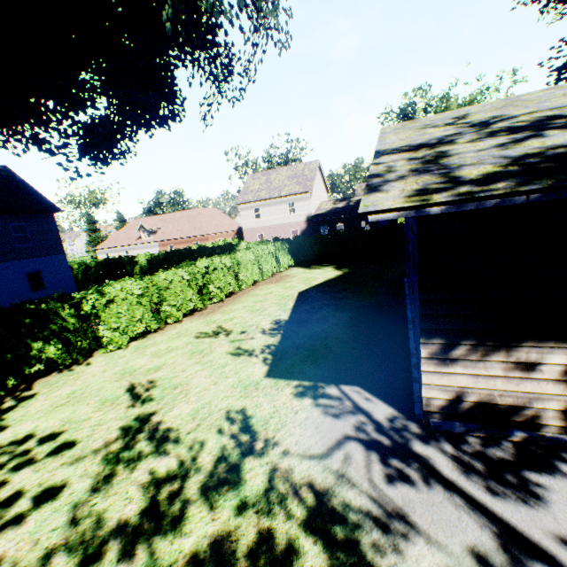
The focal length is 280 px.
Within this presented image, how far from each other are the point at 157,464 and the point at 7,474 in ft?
8.95

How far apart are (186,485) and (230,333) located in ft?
19.9

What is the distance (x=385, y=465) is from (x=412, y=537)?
3.12 feet

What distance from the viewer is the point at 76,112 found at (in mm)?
11391

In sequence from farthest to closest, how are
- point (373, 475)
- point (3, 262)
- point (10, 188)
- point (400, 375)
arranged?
point (10, 188) → point (3, 262) → point (400, 375) → point (373, 475)

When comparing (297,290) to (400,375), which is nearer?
(400,375)

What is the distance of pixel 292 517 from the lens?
3.54 metres

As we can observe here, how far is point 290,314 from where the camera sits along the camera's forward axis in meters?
11.3

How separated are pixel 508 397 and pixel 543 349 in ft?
2.80

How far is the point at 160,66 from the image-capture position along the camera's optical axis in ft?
40.5

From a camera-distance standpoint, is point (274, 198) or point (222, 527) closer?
point (222, 527)

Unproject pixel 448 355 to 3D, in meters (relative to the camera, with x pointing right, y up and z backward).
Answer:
(2.48, -1.09, -4.26)

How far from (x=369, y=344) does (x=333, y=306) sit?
12.3ft

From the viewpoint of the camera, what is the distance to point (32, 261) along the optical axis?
21000 mm

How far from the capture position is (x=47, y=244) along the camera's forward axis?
2194 cm

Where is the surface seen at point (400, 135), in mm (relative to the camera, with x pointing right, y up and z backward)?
(2678, 3386, -6469)

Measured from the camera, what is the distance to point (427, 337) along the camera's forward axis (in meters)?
4.31

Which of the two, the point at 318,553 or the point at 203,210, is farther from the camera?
the point at 203,210

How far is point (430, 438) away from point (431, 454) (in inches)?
13.5

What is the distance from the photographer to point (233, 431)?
5219mm

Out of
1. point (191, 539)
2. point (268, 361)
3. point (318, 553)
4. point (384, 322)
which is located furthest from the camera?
point (384, 322)

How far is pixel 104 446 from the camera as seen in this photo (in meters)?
5.29

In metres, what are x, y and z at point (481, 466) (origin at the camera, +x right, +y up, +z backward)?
(2.71, -2.50, -3.88)
